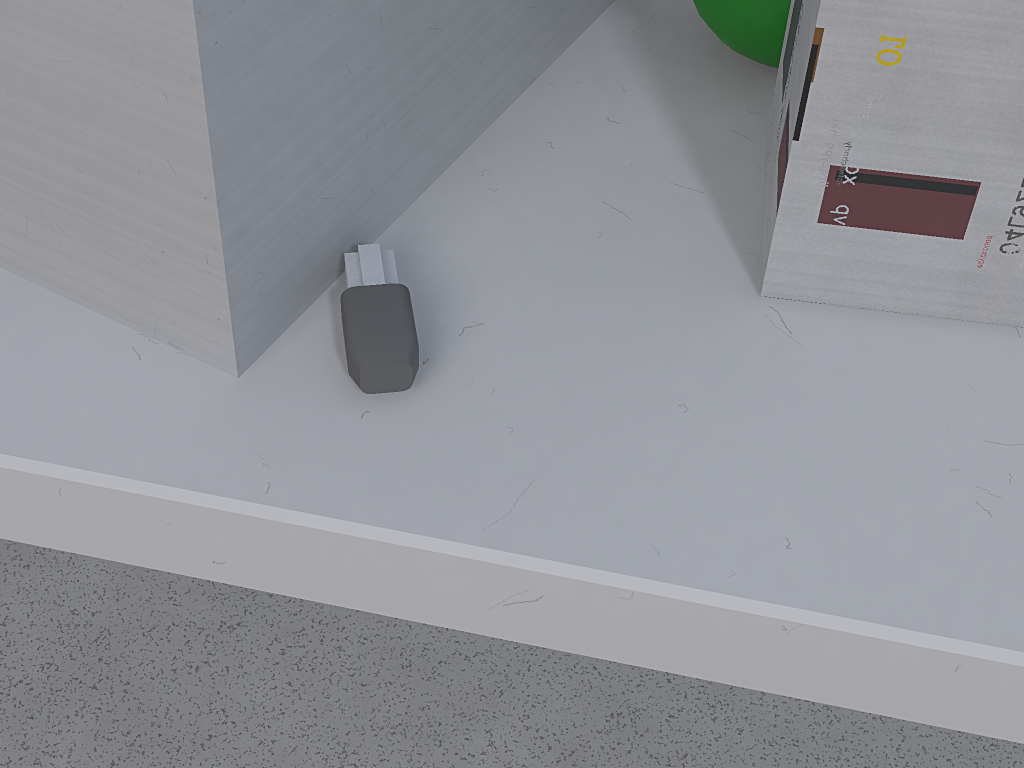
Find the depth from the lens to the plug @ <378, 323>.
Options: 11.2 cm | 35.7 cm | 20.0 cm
35.7 cm
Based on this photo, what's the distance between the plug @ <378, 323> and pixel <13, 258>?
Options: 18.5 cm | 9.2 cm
9.2 cm
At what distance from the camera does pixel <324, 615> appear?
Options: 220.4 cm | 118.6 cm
118.6 cm
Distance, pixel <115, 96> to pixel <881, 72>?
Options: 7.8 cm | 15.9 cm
15.9 cm
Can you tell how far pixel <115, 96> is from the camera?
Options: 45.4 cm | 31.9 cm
31.9 cm
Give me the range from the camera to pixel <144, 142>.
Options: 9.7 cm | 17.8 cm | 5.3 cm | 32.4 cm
32.4 cm
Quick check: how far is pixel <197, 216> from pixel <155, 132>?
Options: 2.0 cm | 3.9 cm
2.0 cm
